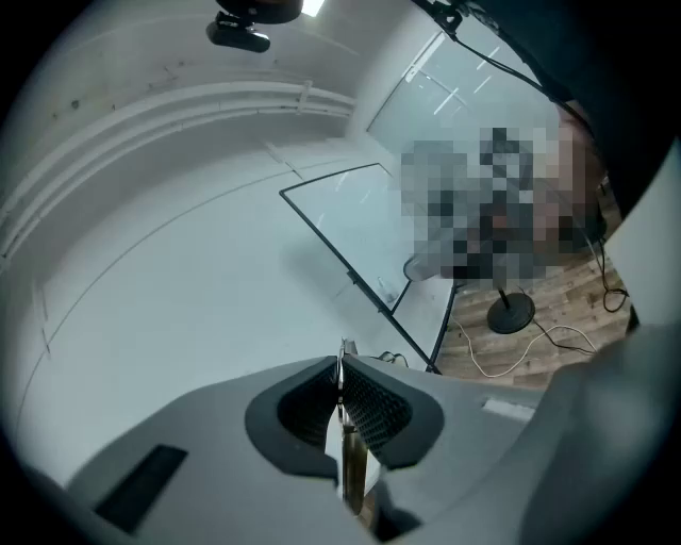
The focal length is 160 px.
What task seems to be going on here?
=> The gripper seems to be handling a thin, shiny object, but the photo doesn't make the purpose clear.
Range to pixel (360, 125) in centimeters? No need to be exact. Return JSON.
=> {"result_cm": 194}
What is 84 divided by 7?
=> 84 divided by 7 is 12.
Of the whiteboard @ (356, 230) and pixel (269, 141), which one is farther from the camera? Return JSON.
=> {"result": "pixel (269, 141)"}
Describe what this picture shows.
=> A fisheye view looks past a gripper with dark textured fingers into a pale room with a black-framed board, a wood-look floor with loose cables, and a pixelated area on the right.
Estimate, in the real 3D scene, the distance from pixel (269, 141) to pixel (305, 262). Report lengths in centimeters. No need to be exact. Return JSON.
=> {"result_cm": 159}
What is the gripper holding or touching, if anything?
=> It seems to have a thin, shiny metallic object between its fingers, though exactly what it is isn't clear.
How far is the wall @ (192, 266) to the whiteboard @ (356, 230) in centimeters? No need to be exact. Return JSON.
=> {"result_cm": 103}
